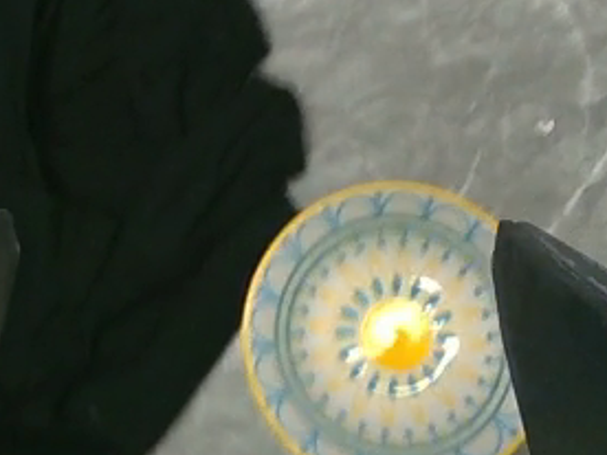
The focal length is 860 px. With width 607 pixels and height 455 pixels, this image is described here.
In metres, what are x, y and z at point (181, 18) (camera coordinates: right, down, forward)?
(-0.059, -0.101, 0.407)

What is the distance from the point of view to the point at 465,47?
1.383 ft

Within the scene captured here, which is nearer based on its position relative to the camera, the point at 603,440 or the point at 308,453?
the point at 603,440

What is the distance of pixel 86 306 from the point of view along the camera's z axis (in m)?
0.396

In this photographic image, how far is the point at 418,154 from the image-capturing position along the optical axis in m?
0.415

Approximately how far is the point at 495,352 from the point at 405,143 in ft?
0.350

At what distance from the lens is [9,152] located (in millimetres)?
403

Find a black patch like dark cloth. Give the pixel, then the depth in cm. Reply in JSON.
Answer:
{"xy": [113, 194], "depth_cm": 39.8}

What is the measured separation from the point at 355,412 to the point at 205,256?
9.5 cm

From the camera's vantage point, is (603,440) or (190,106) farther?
(190,106)

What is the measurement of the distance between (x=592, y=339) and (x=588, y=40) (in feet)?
1.129

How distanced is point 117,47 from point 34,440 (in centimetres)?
18.8

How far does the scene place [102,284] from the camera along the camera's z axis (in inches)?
15.54

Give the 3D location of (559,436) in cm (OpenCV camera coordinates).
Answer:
(3.4, 2.7, 11.8)

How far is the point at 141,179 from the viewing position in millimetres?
397

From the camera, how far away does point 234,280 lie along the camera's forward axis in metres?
0.400

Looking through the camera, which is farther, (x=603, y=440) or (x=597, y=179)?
(x=597, y=179)

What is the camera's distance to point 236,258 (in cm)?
39.8
